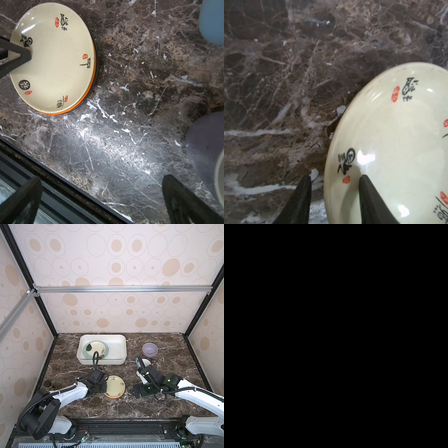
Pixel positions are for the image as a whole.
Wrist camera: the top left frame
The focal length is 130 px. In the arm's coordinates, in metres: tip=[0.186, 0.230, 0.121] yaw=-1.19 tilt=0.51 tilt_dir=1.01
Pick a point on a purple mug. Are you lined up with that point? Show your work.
Purple mug: at (214, 145)
Going straight down, the gripper lands at: (122, 140)
Offset right in the image ≈ 0.086 m
Offset up in the image ≈ 0.023 m (as if seen from straight overhead; perspective puts the point's pixel below the landing spot)
Image right, in the arm's axes = (cos(yaw), sin(yaw)) = (cos(-1.19), sin(-1.19)) = (0.372, -0.928)
Image up, in the arm's axes = (-sin(yaw), cos(yaw)) = (0.928, 0.372)
Move = offset right × image right + offset up × image up = 0.086 × (0.372, -0.928) + 0.023 × (0.928, 0.372) = (0.053, -0.071) m
Target = tip + move = (0.186, 0.230) + (0.053, -0.071) = (0.239, 0.159) m
Distance to move = √(0.053² + (-0.071)²) = 0.089 m
Lined up (within 0.02 m)? 0.089 ≥ 0.02, so no
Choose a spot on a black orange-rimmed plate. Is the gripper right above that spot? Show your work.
Black orange-rimmed plate: at (84, 93)
Going straight down, the gripper lands at: (122, 140)
Offset right in the image ≈ -0.052 m
Offset up in the image ≈ 0.068 m
Image right, in the arm's axes = (cos(yaw), sin(yaw)) = (cos(-1.19), sin(-1.19)) = (0.372, -0.928)
Image up, in the arm's axes = (-sin(yaw), cos(yaw)) = (0.928, 0.372)
Move = offset right × image right + offset up × image up = -0.052 × (0.372, -0.928) + 0.068 × (0.928, 0.372) = (0.044, 0.074) m
Target = tip + move = (0.186, 0.230) + (0.044, 0.074) = (0.230, 0.304) m
Distance to move = √(0.044² + 0.074²) = 0.086 m
Lined up (within 0.02 m)? 0.086 ≥ 0.02, so no
